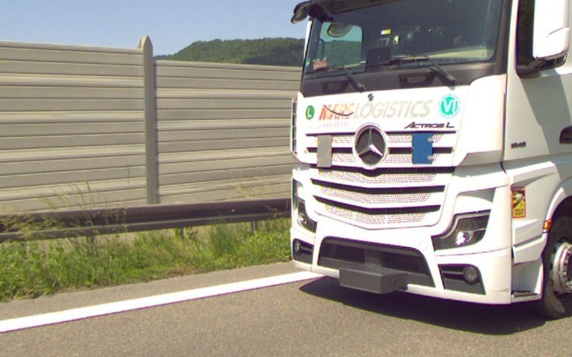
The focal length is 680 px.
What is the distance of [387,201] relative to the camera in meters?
6.45

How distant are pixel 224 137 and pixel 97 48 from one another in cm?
275

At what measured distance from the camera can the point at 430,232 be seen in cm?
613

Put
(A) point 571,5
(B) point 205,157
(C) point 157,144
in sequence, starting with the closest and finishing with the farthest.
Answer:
(A) point 571,5 < (C) point 157,144 < (B) point 205,157

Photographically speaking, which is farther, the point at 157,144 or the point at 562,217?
the point at 157,144

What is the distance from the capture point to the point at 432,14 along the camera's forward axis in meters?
8.24

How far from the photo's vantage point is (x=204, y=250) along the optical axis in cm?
865

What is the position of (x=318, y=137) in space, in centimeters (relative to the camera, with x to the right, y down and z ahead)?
(32, -41, 714)

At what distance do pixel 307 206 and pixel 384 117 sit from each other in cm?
142

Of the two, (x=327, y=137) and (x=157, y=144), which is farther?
(x=157, y=144)

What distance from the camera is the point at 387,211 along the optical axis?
21.2ft

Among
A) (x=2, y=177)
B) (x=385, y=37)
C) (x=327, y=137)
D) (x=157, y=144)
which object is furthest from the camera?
(x=157, y=144)

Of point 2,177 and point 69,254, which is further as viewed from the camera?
point 2,177

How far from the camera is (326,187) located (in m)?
7.04

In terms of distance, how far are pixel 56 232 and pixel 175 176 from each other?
380cm

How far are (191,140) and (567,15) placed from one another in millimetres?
6609

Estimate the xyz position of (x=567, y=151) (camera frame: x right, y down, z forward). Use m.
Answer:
(2.51, -0.24, 6.37)

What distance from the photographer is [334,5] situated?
290 inches

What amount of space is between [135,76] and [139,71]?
9 centimetres

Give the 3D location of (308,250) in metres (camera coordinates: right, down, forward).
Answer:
(0.22, 0.73, 7.32)

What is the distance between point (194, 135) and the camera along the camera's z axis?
11.2m

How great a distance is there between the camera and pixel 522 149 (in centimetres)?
588

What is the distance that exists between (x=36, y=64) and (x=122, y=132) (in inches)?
65.1
